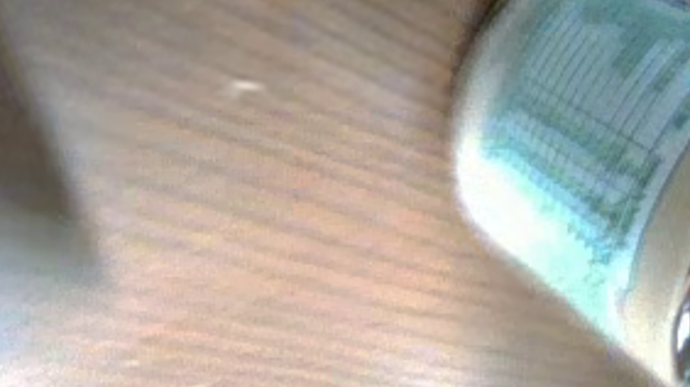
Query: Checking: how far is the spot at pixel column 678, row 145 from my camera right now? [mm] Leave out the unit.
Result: 99
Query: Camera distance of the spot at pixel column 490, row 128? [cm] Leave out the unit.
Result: 13.0
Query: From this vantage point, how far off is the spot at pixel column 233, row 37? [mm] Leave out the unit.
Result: 120
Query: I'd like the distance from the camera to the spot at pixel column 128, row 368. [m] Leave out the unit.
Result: 0.139
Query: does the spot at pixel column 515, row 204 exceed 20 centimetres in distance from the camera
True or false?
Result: false
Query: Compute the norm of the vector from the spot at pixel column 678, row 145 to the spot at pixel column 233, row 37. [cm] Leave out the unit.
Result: 6.5
